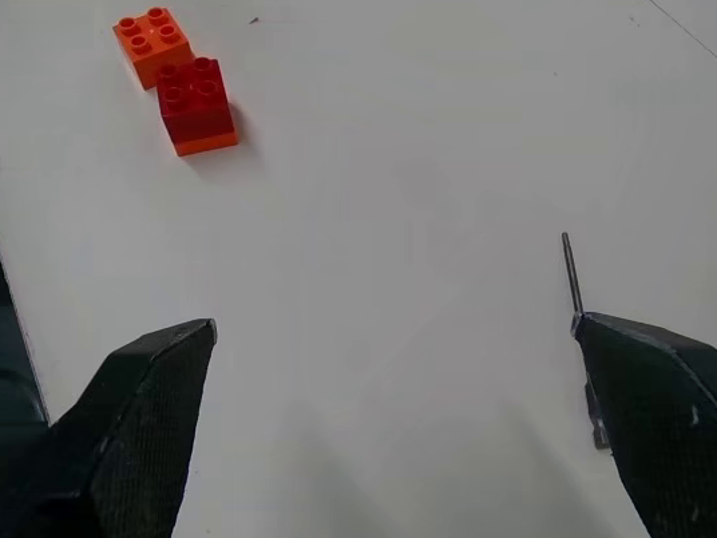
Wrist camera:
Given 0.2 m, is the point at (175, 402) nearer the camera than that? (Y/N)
Y
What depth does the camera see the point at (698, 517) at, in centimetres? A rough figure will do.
7
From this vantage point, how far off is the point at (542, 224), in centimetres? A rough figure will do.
25
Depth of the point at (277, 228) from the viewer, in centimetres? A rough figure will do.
24
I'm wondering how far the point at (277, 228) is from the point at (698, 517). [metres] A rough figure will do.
0.20
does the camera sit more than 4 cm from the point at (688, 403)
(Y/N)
Y
